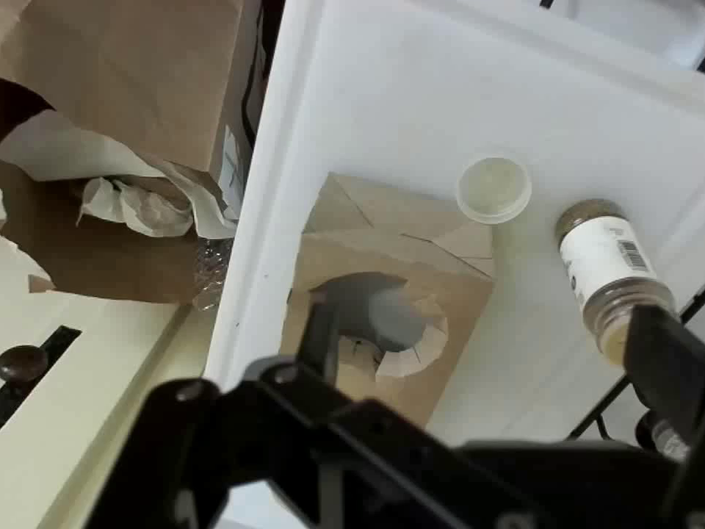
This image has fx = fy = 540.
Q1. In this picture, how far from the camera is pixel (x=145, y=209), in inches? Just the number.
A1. 25.9

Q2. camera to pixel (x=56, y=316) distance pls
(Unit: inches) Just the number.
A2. 32.4

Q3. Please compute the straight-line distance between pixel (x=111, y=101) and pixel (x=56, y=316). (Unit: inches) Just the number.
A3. 18.7

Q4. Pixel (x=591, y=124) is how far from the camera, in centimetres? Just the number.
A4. 33.1

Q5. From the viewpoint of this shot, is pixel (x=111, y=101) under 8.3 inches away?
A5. No.

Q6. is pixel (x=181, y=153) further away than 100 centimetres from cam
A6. No.

